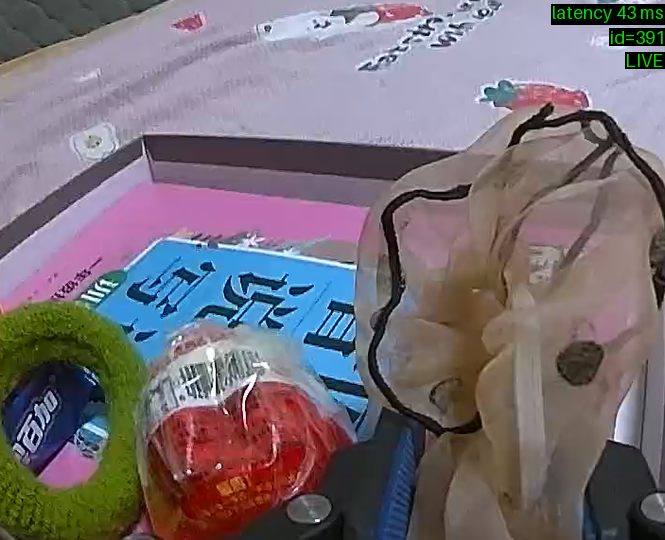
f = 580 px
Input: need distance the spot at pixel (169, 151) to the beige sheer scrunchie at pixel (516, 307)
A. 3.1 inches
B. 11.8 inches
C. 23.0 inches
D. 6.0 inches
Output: B
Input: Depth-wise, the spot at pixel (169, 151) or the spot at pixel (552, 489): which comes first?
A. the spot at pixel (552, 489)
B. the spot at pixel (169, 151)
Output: A
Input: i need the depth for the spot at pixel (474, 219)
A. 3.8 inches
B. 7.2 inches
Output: A
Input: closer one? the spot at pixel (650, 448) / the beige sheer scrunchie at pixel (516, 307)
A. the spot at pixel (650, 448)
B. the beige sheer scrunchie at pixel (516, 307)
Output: B
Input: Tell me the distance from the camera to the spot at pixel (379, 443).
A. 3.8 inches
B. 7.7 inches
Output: A
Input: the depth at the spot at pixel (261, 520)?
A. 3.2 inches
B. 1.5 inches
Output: A
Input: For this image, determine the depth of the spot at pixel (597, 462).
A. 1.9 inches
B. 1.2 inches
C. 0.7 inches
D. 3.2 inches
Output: D
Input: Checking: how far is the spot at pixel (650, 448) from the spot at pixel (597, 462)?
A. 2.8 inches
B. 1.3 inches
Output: A
